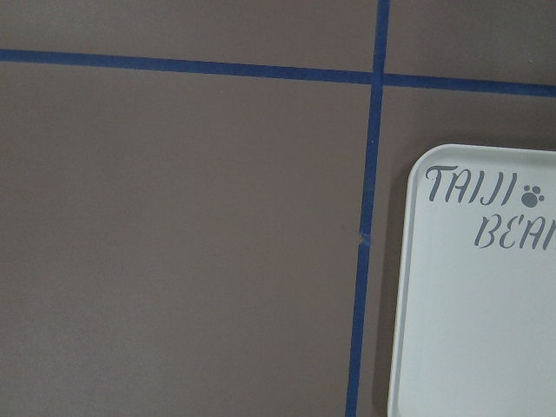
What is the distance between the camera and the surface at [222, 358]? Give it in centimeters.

roughly 35.8 cm

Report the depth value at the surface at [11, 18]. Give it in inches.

roughly 13.2 in

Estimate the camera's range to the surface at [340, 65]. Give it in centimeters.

roughly 33.8 cm

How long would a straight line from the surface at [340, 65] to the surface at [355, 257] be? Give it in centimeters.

roughly 16.3 cm

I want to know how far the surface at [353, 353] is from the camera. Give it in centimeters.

roughly 35.7 cm

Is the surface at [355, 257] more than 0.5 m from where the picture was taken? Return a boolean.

false

